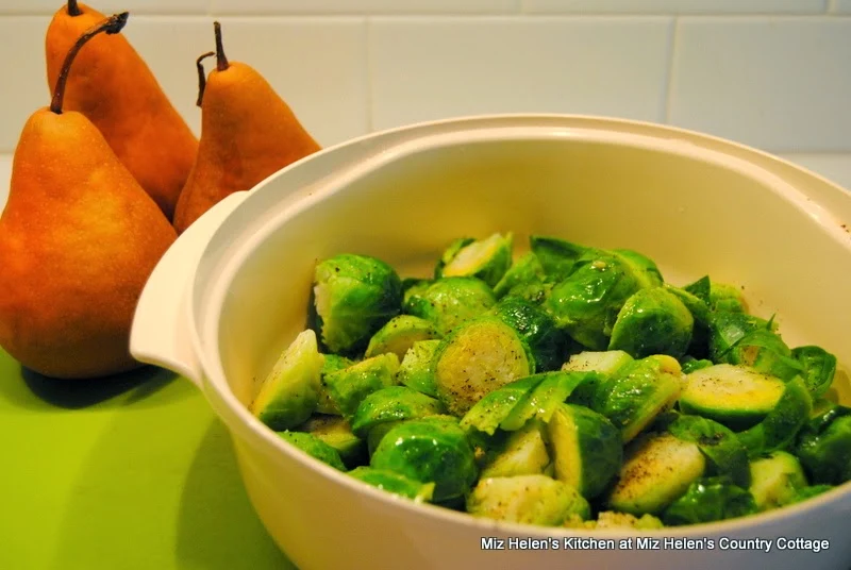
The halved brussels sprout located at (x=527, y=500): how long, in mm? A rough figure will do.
About 37 mm.
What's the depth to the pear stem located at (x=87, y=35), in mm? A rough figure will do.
About 454 mm.
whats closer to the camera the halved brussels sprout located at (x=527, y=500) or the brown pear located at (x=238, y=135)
The halved brussels sprout.
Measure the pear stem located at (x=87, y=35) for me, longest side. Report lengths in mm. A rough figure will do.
About 46 mm.
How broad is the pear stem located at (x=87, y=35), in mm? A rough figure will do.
About 3 mm.
